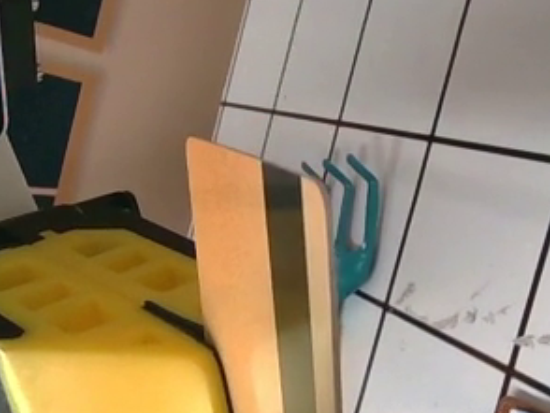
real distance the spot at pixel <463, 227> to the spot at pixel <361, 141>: 11.6 cm
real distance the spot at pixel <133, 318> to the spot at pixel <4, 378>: 2.2 cm
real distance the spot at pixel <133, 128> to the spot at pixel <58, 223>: 56.5 cm
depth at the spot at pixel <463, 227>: 38.5 cm
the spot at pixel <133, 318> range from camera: 12.4 cm
